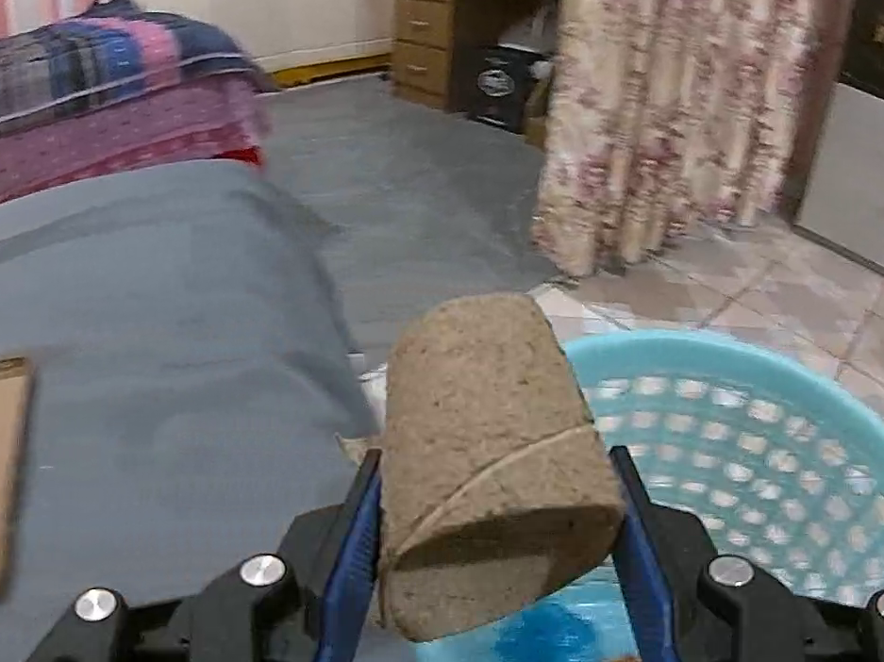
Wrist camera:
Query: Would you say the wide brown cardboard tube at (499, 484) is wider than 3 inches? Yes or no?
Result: No
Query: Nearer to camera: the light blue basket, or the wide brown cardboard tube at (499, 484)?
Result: The wide brown cardboard tube
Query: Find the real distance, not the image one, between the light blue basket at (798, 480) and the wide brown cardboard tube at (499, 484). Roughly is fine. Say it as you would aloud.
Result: Eleven inches
